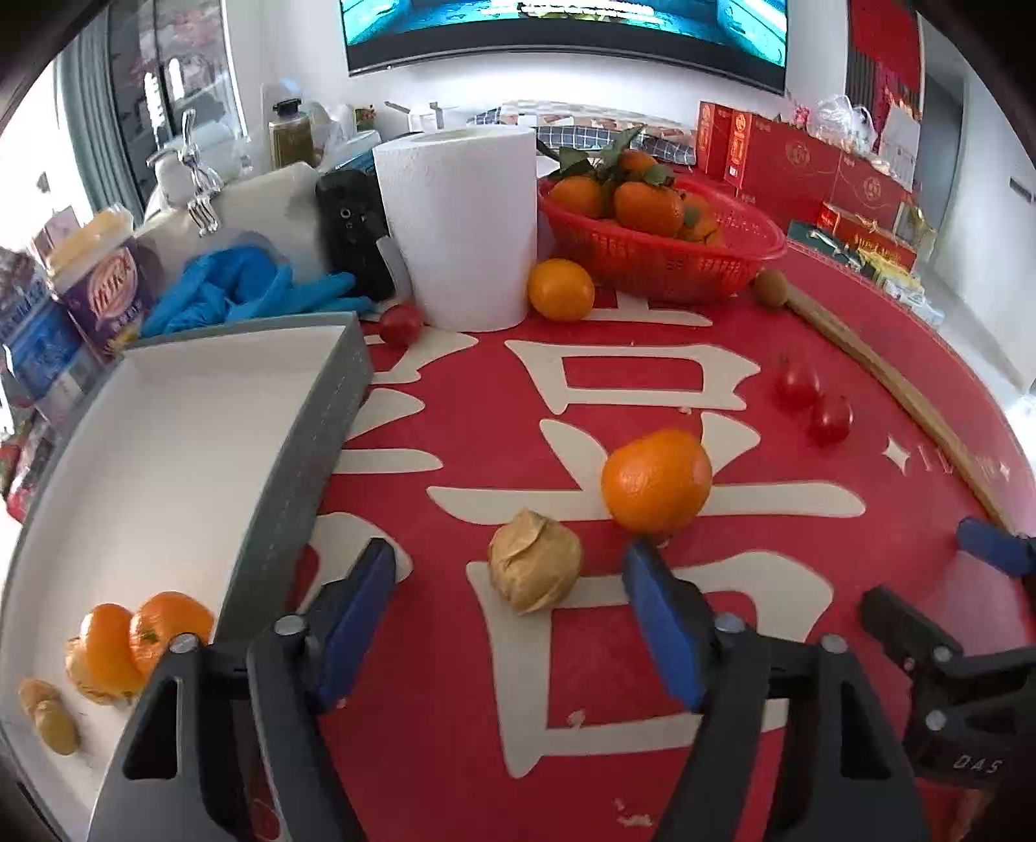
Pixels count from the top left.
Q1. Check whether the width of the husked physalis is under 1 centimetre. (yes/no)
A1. No.

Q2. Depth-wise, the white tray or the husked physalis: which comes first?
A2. The husked physalis.

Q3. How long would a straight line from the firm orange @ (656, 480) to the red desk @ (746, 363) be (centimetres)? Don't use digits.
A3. Twelve centimetres.

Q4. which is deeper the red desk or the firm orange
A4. The red desk.

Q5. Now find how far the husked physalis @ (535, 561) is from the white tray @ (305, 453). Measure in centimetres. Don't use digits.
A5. Eight centimetres.

